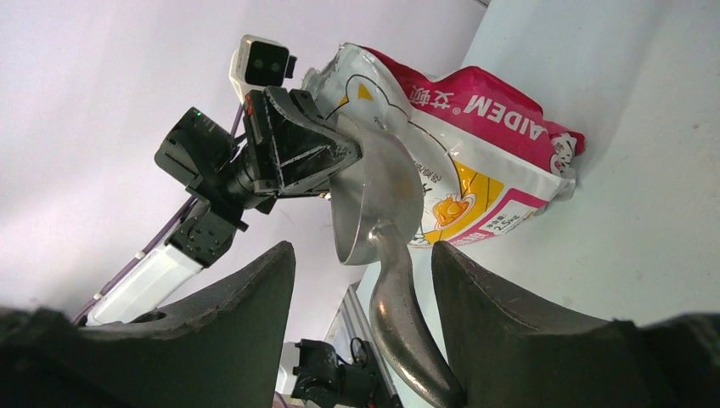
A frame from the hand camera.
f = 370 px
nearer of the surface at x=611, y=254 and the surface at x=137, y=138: the surface at x=611, y=254
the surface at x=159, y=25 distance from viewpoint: 670 mm
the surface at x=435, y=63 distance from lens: 805 mm
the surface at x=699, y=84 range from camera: 315 mm
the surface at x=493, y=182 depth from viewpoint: 369 mm
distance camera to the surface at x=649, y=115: 347 mm
